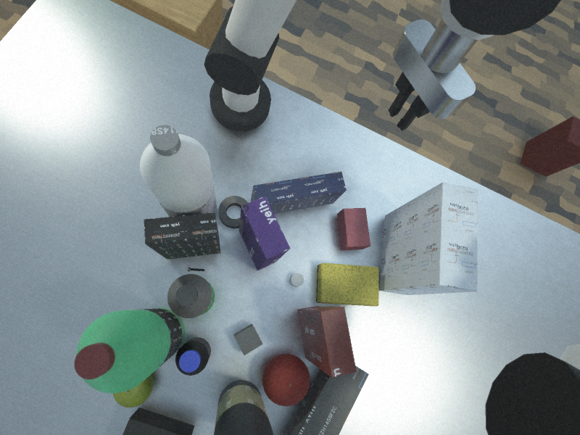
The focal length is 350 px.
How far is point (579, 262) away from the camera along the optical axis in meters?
0.792

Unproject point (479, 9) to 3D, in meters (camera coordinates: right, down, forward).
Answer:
(0.183, -0.201, 0.340)

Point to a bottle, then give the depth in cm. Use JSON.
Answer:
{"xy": [178, 173], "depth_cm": 42.2}

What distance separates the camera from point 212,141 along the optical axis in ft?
2.362

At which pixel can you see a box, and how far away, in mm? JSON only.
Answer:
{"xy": [183, 235], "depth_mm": 494}

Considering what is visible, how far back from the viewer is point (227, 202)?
67.6 cm

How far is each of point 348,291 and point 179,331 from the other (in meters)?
0.303

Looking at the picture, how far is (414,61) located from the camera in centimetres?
48.8

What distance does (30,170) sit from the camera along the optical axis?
65.0 cm

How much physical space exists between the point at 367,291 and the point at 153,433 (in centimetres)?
42.1

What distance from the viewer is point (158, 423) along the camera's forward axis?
21.74 inches

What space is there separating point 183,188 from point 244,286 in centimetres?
28.2

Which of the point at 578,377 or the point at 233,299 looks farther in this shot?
the point at 233,299

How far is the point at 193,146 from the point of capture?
0.438 m

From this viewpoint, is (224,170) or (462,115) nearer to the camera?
(224,170)

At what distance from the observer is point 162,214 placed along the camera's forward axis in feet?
2.197

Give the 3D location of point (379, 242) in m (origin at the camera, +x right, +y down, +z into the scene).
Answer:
(0.184, 0.052, 0.726)

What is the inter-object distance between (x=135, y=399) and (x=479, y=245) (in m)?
0.718

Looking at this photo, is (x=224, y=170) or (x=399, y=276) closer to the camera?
(x=399, y=276)
